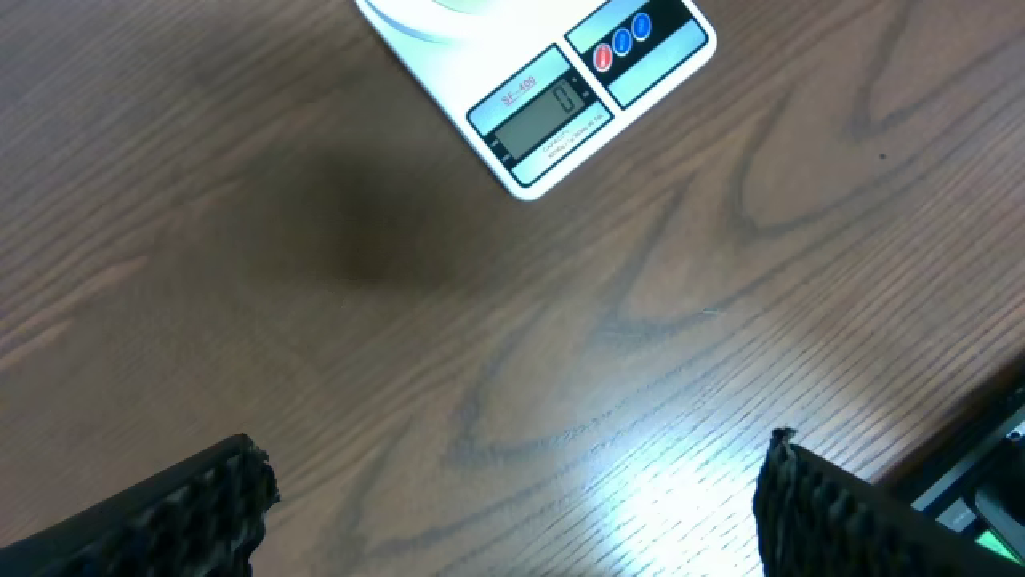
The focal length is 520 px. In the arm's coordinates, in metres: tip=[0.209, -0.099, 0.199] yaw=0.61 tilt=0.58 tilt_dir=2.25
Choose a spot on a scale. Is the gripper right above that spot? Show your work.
Scale: at (542, 71)
Going straight down, the gripper lands at: (531, 390)
Gap right in the picture ≈ 0.006 m
Gap up in the picture ≈ 0.181 m
Picture right, in the arm's axes = (cos(yaw), sin(yaw)) = (cos(0.61), sin(0.61)) = (0.820, 0.573)
Picture up, in the arm's axes = (-sin(yaw), cos(yaw)) = (-0.573, 0.820)
Move = gap right × picture right + gap up × picture up = 0.006 × (0.820, 0.573) + 0.181 × (-0.573, 0.820) = (-0.099, 0.152) m
Target = tip + move = (0.209, -0.099) + (-0.099, 0.152) = (0.110, 0.053) m
Length of the move = √((-0.099)² + 0.152²) = 0.181 m
Lined up (within 0.02 m)? 0.181 ≥ 0.02, so no
